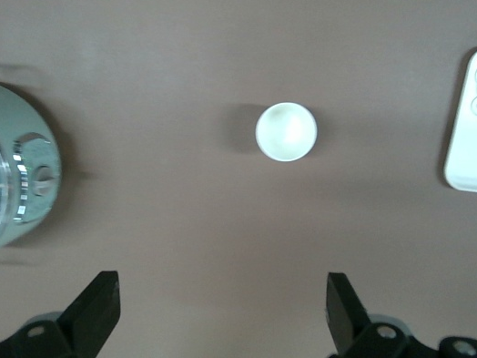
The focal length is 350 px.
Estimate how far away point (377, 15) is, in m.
0.514
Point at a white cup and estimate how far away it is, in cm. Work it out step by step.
Position in the image: (288, 126)
Endpoints: (256, 131), (316, 131)
Span in pixels = 316 - 256 = 60 px
True span: about 7.9 cm
Depth = focal length * true span / span in pixels = 350 * 7.9 / 60 = 46.1 cm
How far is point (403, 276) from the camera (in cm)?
58.7
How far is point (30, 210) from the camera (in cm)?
46.1
